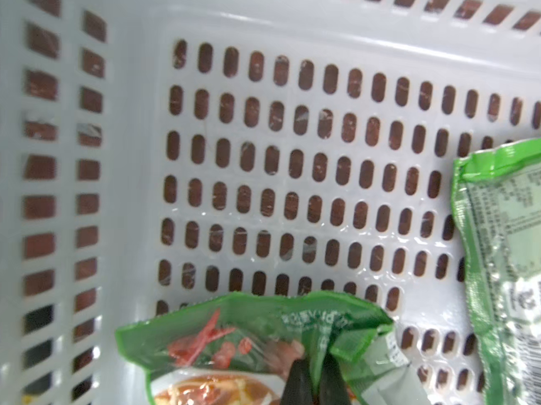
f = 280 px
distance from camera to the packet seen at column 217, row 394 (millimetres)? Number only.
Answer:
102
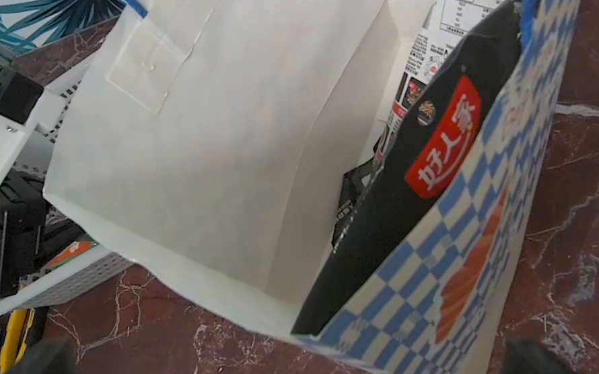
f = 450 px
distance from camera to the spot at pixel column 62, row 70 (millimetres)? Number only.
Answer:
785
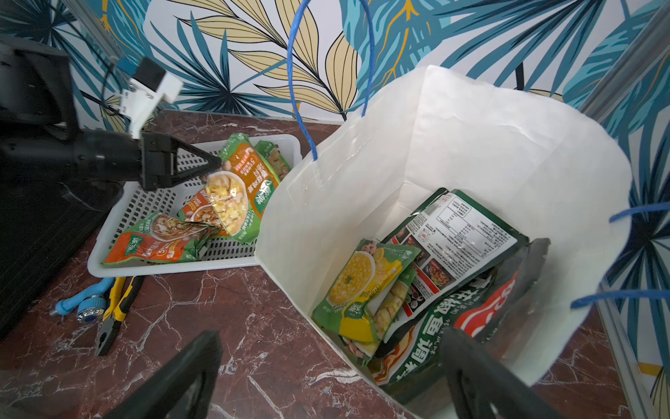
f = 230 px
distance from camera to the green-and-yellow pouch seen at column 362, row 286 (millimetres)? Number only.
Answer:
359
